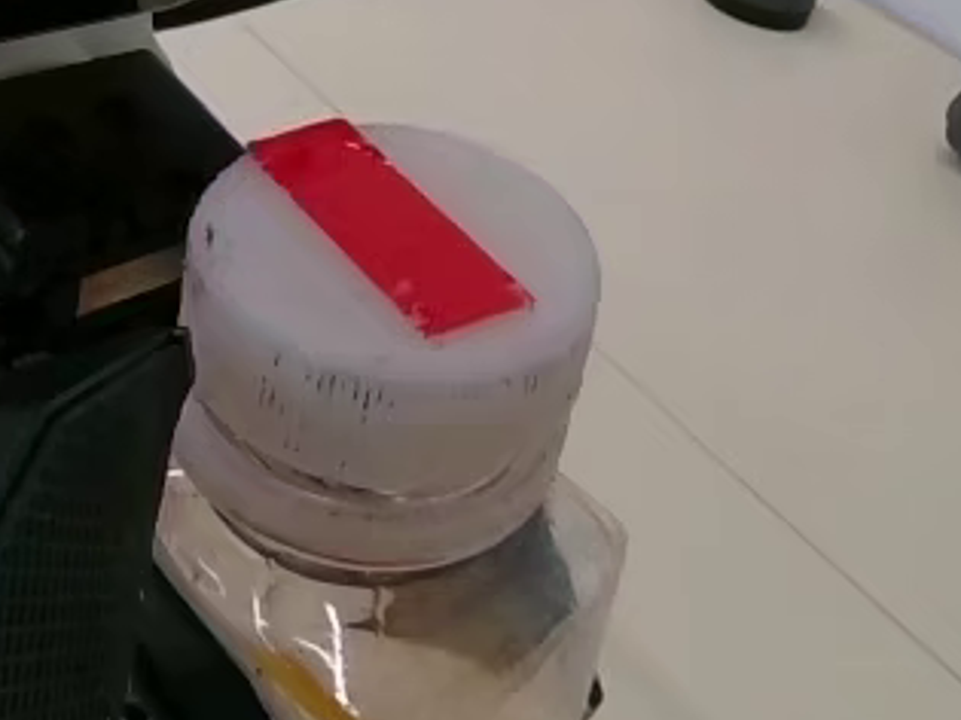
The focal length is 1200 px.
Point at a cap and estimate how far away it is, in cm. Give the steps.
Location: (361, 437)
Opposite edges: (186, 318), (582, 375)
Span in pixels = sqrt((582 - 186)^2 + (375 - 318)^2) = 400 px
Physical span: about 3.8 cm
Distance = focal length * physical span / span in pixels = 1200 * 3.8 / 400 = 11.4 cm
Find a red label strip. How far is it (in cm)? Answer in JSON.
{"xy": [416, 254], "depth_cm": 11.6}
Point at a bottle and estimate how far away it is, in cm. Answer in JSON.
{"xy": [376, 529], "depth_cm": 11.4}
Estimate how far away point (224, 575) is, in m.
0.118
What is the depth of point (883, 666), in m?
0.313
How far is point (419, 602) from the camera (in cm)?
11.9
